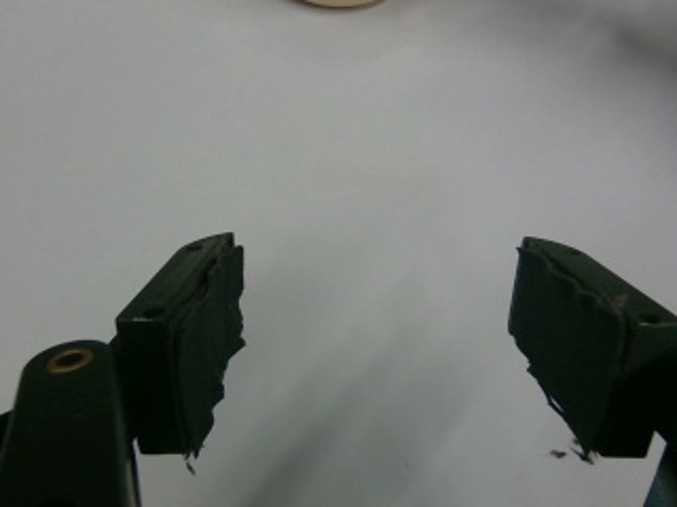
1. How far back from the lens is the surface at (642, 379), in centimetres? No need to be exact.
7 cm
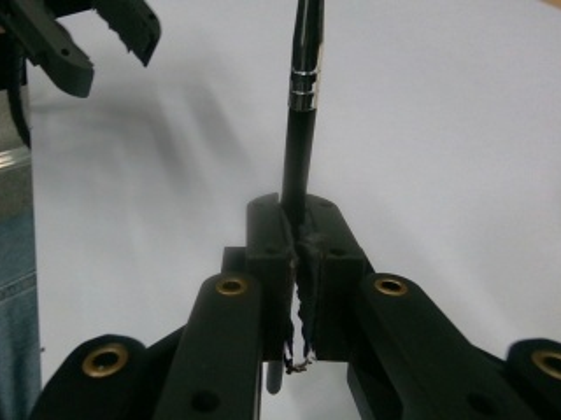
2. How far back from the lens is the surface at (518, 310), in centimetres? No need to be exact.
20 cm
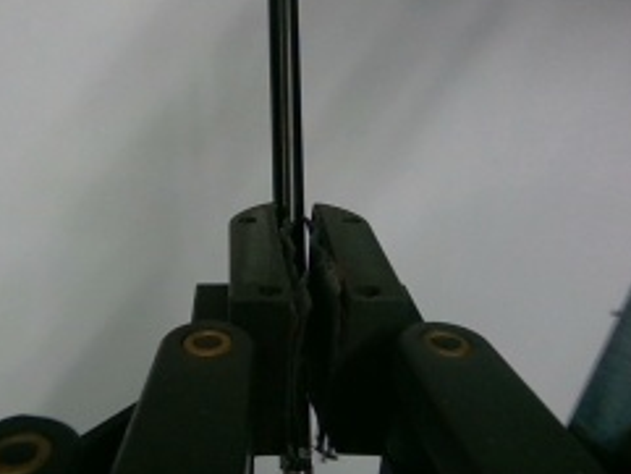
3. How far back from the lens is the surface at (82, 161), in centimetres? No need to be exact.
21 cm
